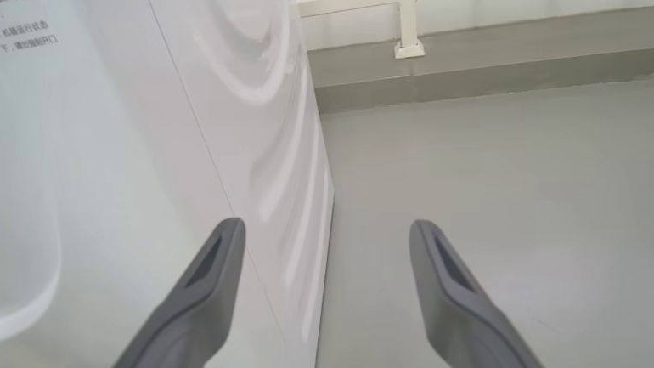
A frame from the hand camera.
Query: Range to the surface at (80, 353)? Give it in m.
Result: 0.346
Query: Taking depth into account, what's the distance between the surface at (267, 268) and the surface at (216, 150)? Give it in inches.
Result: 5.1
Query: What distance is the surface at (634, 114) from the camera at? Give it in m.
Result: 0.849
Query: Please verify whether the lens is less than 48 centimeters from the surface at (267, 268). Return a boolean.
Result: True
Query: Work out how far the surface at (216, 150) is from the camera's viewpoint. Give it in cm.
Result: 28.1
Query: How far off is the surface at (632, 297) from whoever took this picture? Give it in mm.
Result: 536
